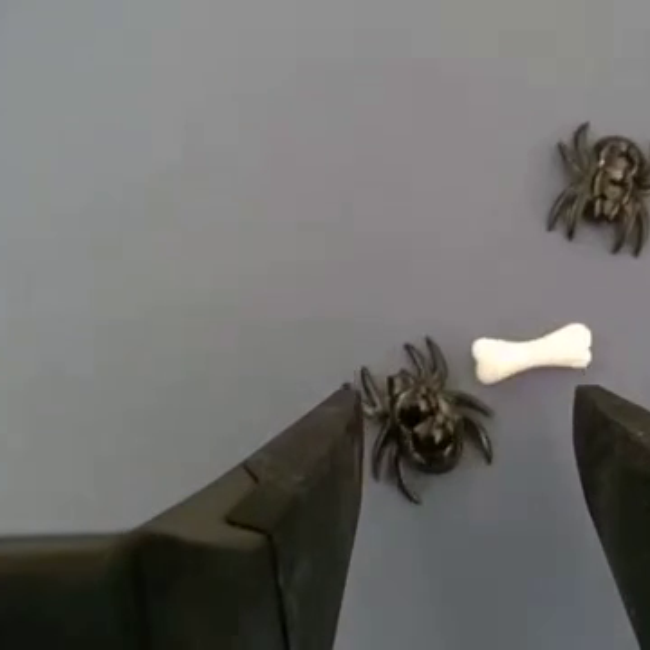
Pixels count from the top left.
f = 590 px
Input: Distance the end effector must still advance to draw level with the loose black plastic spider, in centimetres?
Output: 1.1
Input: Which way should I jog the tool to line it up with the tiny white plastic bone, left or right?
Output: right
Input: After a 5 cm push forward along its pointing axis, is the end effector still shy of the tiny white plastic bone? Reply YES or NO.
Output: NO
Input: How far up or down in the gripper frame must the TCP shift to be aligned with the tiny white plastic bone, in centimetres?
Output: 0.6 up
